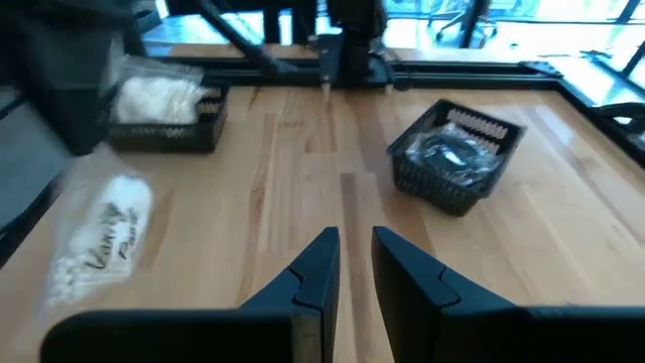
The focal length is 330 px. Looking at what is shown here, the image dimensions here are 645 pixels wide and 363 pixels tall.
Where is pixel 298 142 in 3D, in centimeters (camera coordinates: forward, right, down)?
(44.7, -4.2, -5.3)

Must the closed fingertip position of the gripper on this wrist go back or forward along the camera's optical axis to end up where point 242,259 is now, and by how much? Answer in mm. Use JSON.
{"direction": "forward", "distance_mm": 202}

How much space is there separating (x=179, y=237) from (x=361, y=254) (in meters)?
0.181

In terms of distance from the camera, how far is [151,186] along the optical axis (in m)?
0.376

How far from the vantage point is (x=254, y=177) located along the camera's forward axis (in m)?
0.393

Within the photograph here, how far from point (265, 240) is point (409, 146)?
19.6 centimetres

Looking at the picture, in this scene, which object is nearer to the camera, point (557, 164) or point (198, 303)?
point (198, 303)

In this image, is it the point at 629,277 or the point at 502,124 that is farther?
the point at 502,124

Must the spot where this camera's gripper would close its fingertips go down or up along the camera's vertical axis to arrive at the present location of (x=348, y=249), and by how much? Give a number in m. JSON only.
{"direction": "down", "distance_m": 0.048}

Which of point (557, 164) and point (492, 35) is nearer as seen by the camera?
point (557, 164)

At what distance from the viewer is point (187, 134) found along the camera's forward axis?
393 millimetres

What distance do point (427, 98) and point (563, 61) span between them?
9.944 ft

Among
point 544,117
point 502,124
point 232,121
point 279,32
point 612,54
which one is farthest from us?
point 612,54

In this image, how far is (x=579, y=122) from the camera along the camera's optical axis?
1.684 ft

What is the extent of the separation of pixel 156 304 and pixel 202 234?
7.6 cm

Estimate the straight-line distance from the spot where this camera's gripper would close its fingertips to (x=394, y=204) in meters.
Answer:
0.269

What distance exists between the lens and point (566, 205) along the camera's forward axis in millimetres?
379

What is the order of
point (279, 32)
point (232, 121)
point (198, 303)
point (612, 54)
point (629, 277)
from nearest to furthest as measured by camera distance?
point (198, 303)
point (629, 277)
point (232, 121)
point (279, 32)
point (612, 54)

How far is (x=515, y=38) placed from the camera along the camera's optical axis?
3.105m

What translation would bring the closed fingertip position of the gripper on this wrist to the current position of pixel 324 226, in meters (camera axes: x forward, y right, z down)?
(0.234, -0.017, 0.028)

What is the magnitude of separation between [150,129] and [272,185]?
6.21 inches

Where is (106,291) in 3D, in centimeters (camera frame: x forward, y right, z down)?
(28.1, -19.4, 9.5)

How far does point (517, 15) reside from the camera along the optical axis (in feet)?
10.866

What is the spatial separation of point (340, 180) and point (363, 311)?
0.531 ft

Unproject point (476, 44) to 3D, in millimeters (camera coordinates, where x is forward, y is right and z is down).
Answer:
(2877, 1292, -1211)

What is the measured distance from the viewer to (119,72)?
1.426 ft

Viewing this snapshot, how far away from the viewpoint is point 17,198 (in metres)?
0.353
